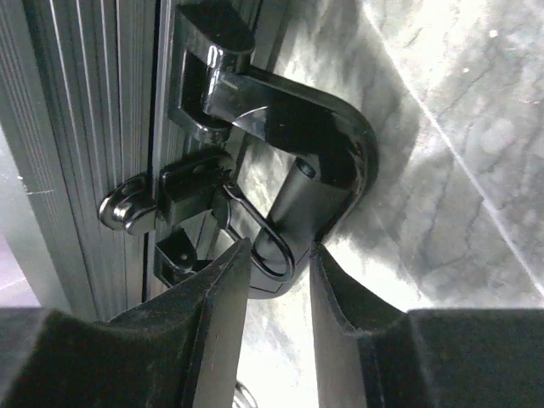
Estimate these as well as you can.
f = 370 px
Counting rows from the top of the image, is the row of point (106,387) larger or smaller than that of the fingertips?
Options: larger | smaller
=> larger
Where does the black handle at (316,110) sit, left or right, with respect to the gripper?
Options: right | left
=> right
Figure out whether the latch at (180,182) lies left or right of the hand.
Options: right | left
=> left
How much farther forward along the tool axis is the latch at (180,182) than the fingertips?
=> 0.016 metres.
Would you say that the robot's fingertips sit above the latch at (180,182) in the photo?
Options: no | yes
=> no
